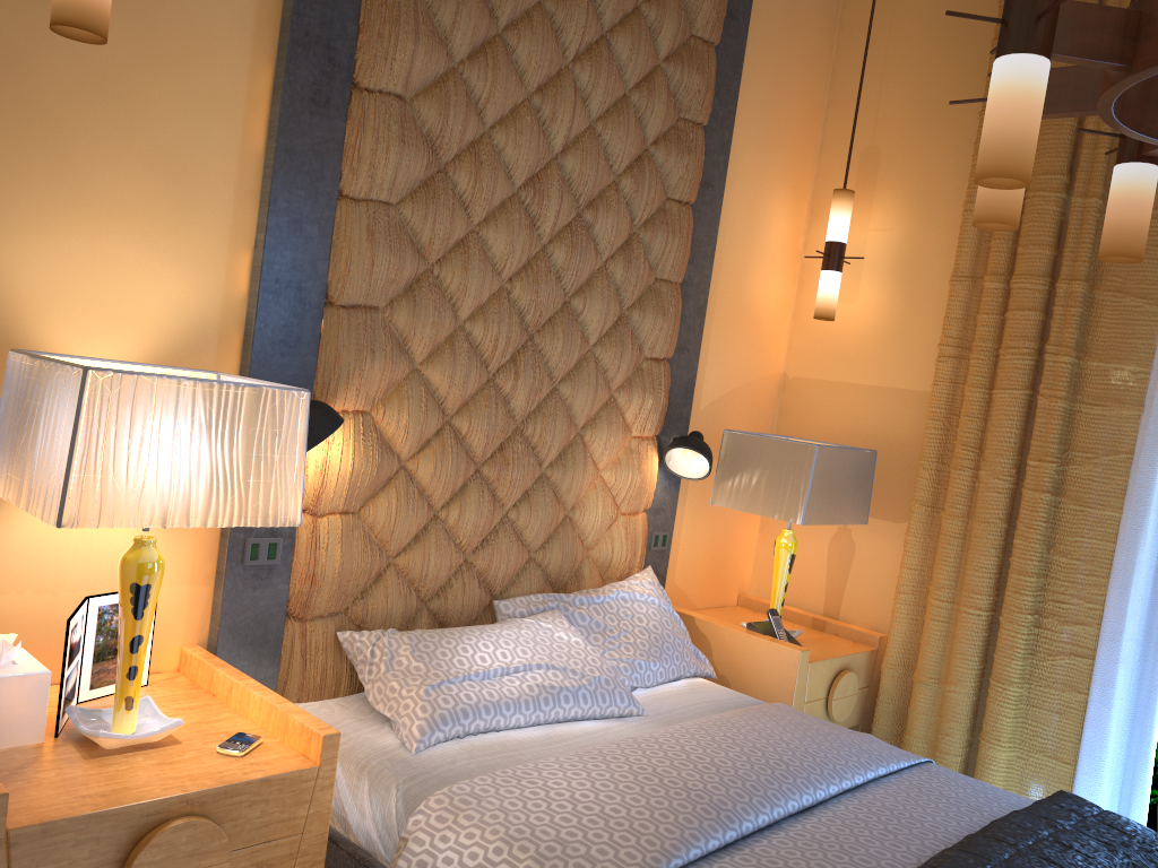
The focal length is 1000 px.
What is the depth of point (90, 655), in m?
2.26
